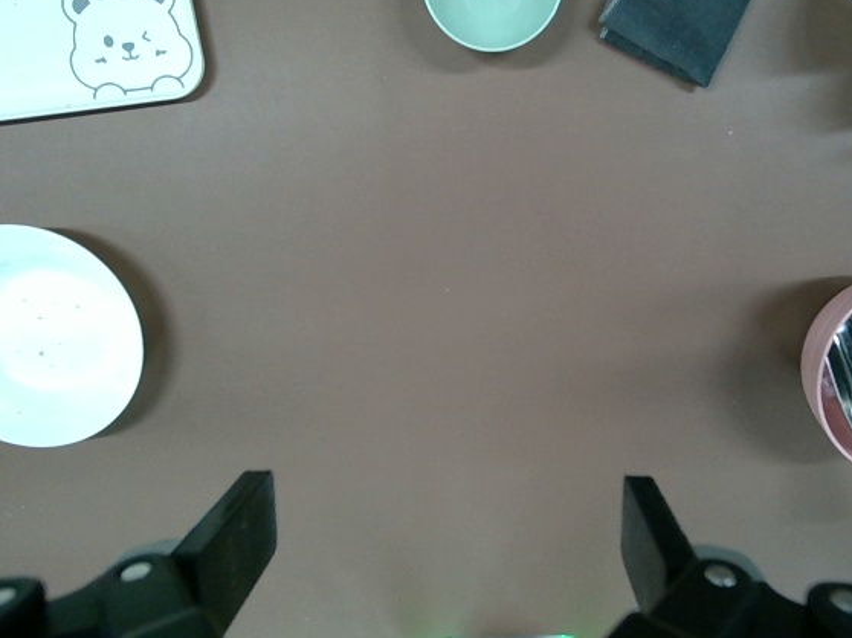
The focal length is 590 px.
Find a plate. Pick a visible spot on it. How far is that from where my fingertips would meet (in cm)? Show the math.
Where the fingertips would meet: at (453, 489), depth ≈ 16.4 cm
Plate: at (55, 333), depth ≈ 60.1 cm
Forward = object depth - fingertip depth = 60.1 - 16.4 = 43.7 cm
Right of the fingertips ≈ -43.8 cm
Down from the fingertips ≈ 0.1 cm
Distance = √(forward² + right² + down²) = √(43.7² + (-43.8)² + 0.1²) = 61.9 cm
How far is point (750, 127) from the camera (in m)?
0.568
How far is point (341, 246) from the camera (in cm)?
58.8
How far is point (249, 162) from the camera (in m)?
0.572
